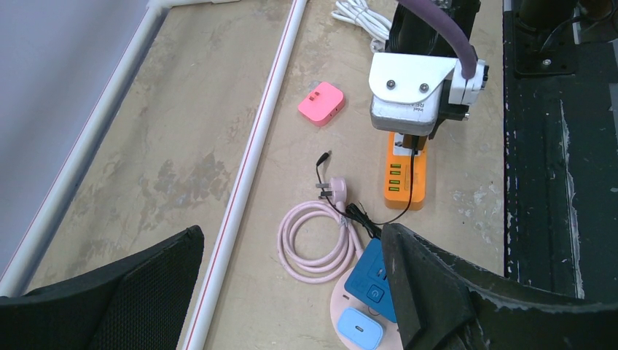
The depth of point <170, 95> is 62.0 cm.
The depth of point <121, 183> is 55.9 cm.
The depth of point <556, 279> is 32.5 cm.
The depth of point <479, 222> is 37.2 cm.
